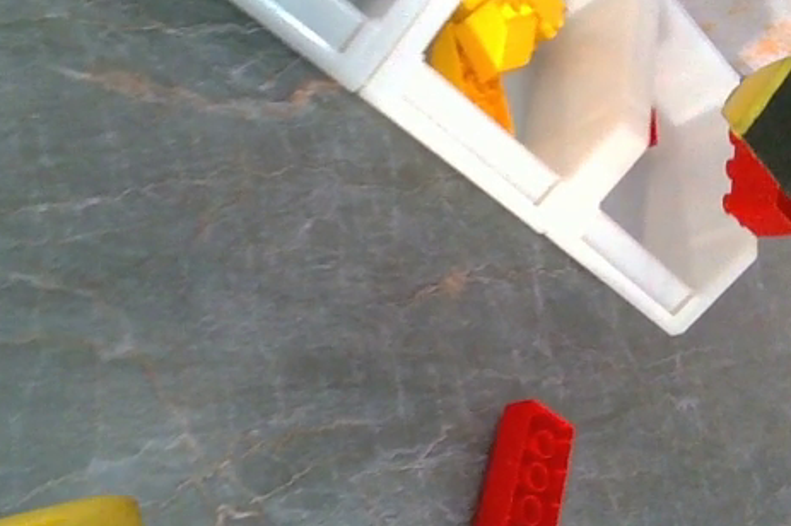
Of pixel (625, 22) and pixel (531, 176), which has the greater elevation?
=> pixel (625, 22)
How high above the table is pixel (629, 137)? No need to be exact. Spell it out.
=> eight centimetres
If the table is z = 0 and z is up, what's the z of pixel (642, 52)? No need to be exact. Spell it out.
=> eight centimetres
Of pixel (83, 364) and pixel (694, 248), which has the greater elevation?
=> pixel (694, 248)
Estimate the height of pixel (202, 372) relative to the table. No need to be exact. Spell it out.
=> zero centimetres
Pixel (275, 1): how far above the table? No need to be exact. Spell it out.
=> four centimetres
